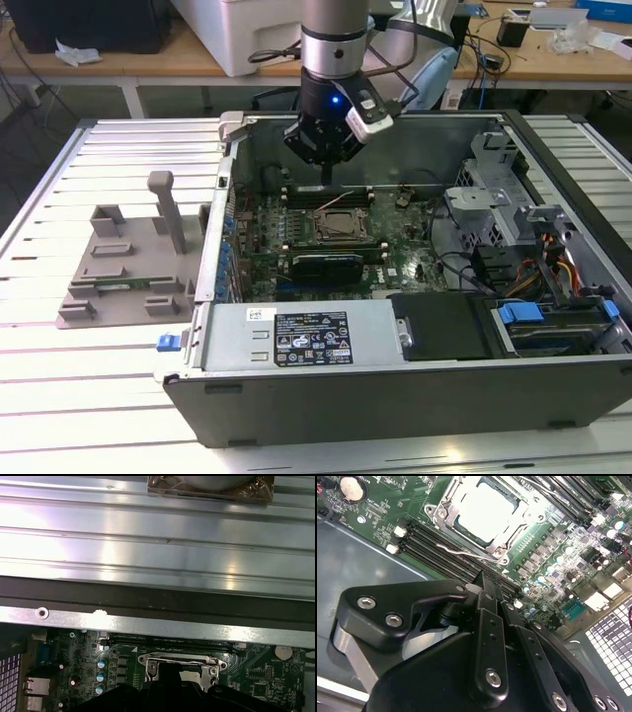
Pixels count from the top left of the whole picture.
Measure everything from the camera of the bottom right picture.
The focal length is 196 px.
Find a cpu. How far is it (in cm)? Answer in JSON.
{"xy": [484, 508], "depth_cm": 18.2}
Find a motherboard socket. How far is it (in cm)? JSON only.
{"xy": [446, 512], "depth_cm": 18.7}
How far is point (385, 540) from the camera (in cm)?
20.9
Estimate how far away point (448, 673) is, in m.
0.067
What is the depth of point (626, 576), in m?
0.208
